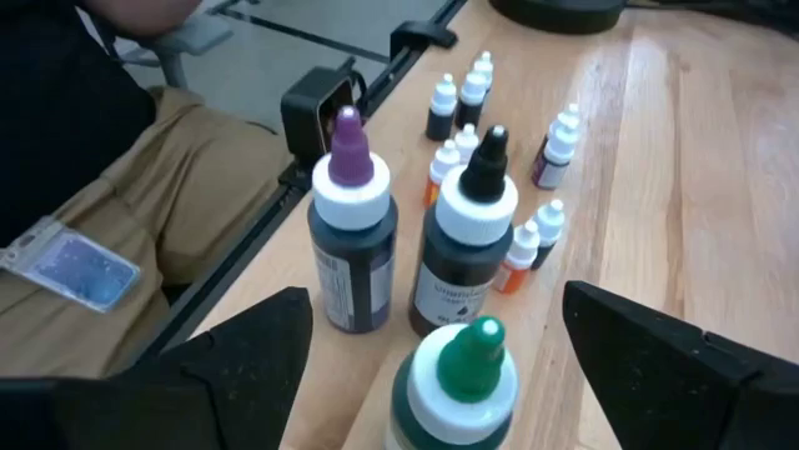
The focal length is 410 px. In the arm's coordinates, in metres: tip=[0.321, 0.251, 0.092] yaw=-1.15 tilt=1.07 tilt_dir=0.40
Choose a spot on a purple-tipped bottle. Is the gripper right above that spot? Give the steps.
Purple-tipped bottle: at (351, 238)
Going straight down, the gripper lands at: (420, 411)
Error right in the picture ≈ -0.028 m
Error up in the picture ≈ 0.037 m
Picture right, in the arm's axes = (cos(yaw), sin(yaw)) = (cos(-1.15), sin(-1.15)) = (0.408, -0.913)
Picture up, in the arm's axes = (-sin(yaw), cos(yaw)) = (0.913, 0.408)
Move = error right × picture right + error up × picture up = -0.028 × (0.408, -0.913) + 0.037 × (0.913, 0.408) = (0.022, 0.041) m
New position = tip + move = (0.321, 0.251) + (0.022, 0.041) = (0.343, 0.292) m
Distance to move = √(0.022² + 0.041²) = 0.047 m
Lined up (within 0.02 m)? 0.047 ≥ 0.02, so no
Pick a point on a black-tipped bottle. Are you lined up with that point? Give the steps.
Black-tipped bottle: at (468, 238)
Going straight down, the gripper lands at: (420, 411)
Error right in the picture ≈ 0.013 m
Error up in the picture ≈ 0.034 m
Picture right, in the arm's axes = (cos(yaw), sin(yaw)) = (cos(-1.15), sin(-1.15)) = (0.408, -0.913)
Picture up, in the arm's axes = (-sin(yaw), cos(yaw)) = (0.913, 0.408)
Move = error right × picture right + error up × picture up = 0.013 × (0.408, -0.913) + 0.034 × (0.913, 0.408) = (0.036, 0.002) m
New position = tip + move = (0.321, 0.251) + (0.036, 0.002) = (0.357, 0.253) m
Distance to move = √(0.036² + 0.002²) = 0.036 m
Lined up (within 0.02 m)? 0.036 ≥ 0.02, so no
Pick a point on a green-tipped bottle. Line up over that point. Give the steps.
Green-tipped bottle: at (456, 376)
Going straight down, the gripper lands at: (420, 411)
Error right in the picture ≈ 0.002 m
Error up in the picture ≈ -0.023 m, ignoring height (the point only appears above the landing spot because of the viewpoint)
Picture right, in the arm's axes = (cos(yaw), sin(yaw)) = (cos(-1.15), sin(-1.15)) = (0.408, -0.913)
Picture up, in the arm's axes = (-sin(yaw), cos(yaw)) = (0.913, 0.408)
Move = error right × picture right + error up × picture up = 0.002 × (0.408, -0.913) + (-0.023) × (0.913, 0.408) = (-0.020, -0.011) m
New position = tip + move = (0.321, 0.251) + (-0.020, -0.011) = (0.301, 0.240) m
Distance to move = √((-0.020)² + (-0.011)²) = 0.023 m
Already lined up (within 0.02 m)? 0.023 ≥ 0.02, so no
